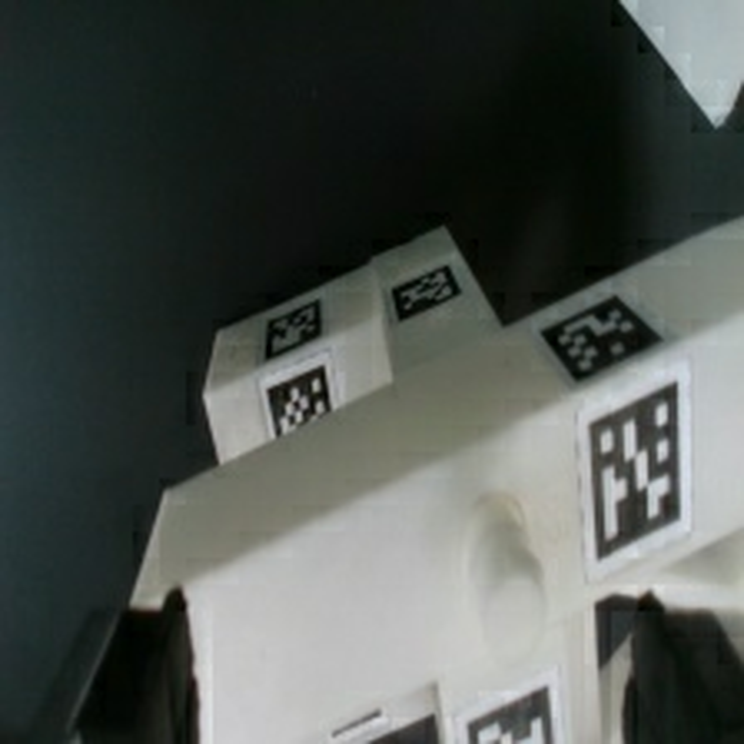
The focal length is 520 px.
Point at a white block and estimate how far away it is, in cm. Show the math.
Location: (460, 313)
Edges: (389, 313), (474, 277)
Apparent span = sqrt((474 - 389)^2 + (313 - 277)^2) = 92 px
Physical span: about 2.8 cm
Distance from the camera = focal length * physical span / apparent span = 520 * 2.8 / 92 = 15.8 cm
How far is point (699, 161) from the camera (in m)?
0.206
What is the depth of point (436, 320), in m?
0.157
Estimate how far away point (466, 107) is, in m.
0.193
